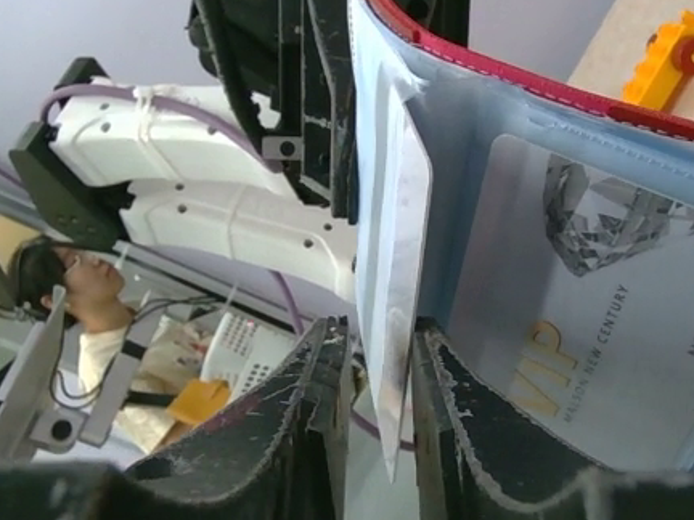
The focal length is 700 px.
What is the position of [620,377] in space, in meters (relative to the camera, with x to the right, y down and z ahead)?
(0.059, 0.025, 0.147)

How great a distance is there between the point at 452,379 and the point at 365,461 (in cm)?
76.2

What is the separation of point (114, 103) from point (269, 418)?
430 millimetres

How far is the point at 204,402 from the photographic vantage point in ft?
3.75

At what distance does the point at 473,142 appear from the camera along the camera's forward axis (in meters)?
0.13

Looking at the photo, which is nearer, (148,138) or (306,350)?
(306,350)

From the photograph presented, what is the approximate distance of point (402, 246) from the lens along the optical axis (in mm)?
127

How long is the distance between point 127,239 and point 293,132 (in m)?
0.31

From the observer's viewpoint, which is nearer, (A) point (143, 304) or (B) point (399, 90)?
(B) point (399, 90)

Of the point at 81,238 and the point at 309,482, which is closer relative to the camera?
the point at 309,482

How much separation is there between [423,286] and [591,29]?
701 mm

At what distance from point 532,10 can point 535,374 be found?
2.228ft

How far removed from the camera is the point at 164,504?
3.8 centimetres

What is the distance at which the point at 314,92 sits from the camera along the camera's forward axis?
25.9 cm

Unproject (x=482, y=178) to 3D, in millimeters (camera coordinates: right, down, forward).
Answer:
(27, -16, 137)

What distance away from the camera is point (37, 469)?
0.04m

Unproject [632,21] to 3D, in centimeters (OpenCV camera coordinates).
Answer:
(26.8, -22.4, 62.4)

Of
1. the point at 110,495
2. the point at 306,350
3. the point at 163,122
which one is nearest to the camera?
the point at 110,495

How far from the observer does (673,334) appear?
13.8 centimetres

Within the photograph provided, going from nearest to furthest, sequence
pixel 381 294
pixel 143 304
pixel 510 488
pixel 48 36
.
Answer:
1. pixel 510 488
2. pixel 381 294
3. pixel 48 36
4. pixel 143 304

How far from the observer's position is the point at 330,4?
0.758ft

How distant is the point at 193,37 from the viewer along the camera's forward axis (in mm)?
358

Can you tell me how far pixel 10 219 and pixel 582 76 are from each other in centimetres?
68.3
